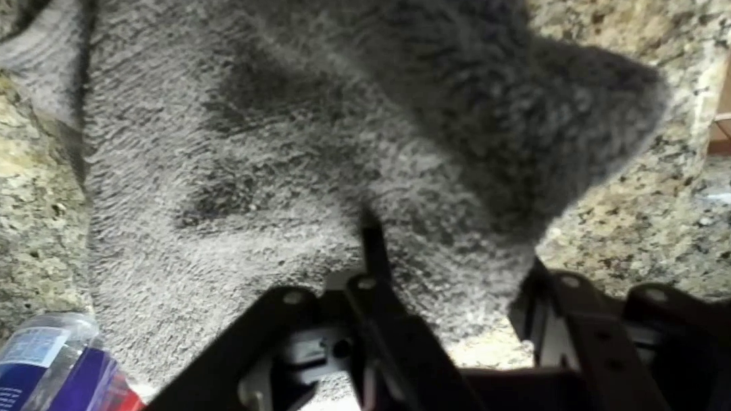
Operator: The grey towel at (242, 145) or the surface at (409, 410), which one's closer? Reply in plain English.
Robot: The surface at (409, 410), by the look of it.
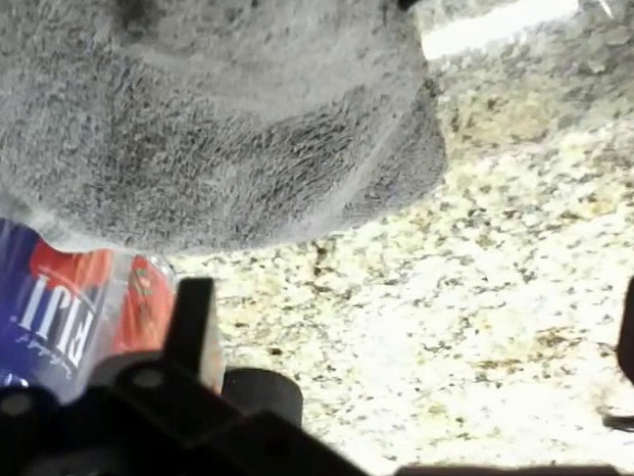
Operator: The surface at (621, 12) or the surface at (484, 357), which one's closer? Reply in plain English.
Robot: The surface at (621, 12), by the look of it.
